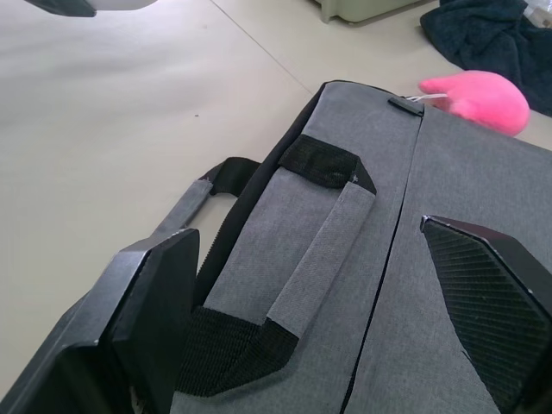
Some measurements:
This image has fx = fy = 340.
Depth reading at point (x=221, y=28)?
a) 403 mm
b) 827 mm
a
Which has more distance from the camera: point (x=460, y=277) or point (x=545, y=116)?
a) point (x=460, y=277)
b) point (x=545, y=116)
b
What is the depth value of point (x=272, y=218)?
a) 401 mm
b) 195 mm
b
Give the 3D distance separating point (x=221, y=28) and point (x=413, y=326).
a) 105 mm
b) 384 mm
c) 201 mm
b
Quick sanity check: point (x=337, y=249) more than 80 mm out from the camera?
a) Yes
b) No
a
